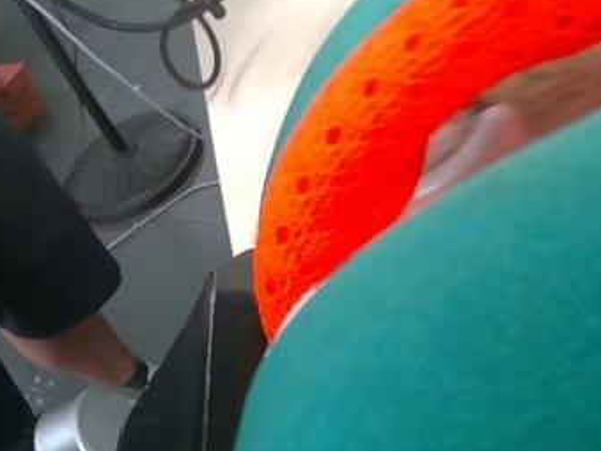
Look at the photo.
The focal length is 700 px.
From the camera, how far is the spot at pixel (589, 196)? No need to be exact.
0.05 m or so.
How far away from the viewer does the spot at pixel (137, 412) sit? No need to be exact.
Depth: 0.07 m.
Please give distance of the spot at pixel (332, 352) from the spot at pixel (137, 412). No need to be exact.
About 0.02 m.
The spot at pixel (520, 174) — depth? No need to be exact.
Depth: 0.06 m.
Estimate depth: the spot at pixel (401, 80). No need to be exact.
0.06 m from the camera.
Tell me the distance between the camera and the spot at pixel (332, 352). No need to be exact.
That's 0.06 m.
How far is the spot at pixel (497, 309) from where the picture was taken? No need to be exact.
Roughly 0.05 m from the viewpoint.
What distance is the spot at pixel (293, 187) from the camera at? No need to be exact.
0.06 m, roughly.
